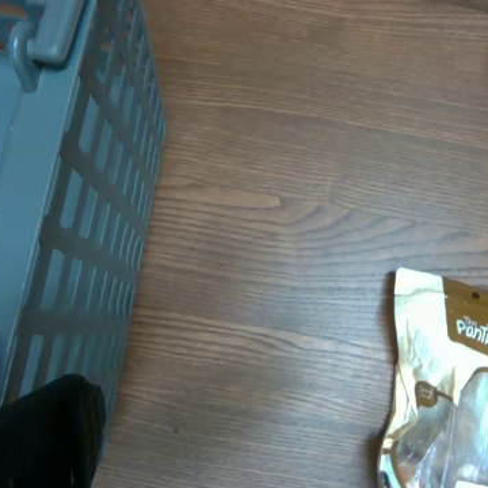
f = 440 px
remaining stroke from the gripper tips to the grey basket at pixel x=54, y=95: 98 millimeters
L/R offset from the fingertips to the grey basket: left by 93 millimeters
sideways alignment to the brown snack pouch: right by 137 millimeters
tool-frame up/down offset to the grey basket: up by 51 millimeters
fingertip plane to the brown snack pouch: 231 millimeters
